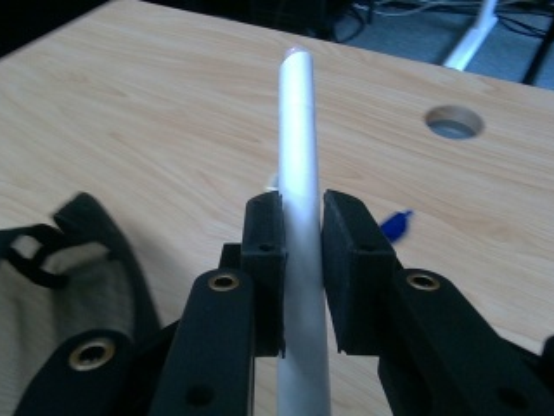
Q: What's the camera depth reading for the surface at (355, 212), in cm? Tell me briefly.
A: About 9.2 cm.
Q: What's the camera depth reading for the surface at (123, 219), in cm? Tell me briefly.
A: About 29.6 cm.
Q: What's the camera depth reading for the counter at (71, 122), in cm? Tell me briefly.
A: About 38.6 cm.
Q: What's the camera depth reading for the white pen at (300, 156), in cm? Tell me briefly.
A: About 11.3 cm.
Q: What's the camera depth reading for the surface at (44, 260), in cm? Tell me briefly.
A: About 24.6 cm.
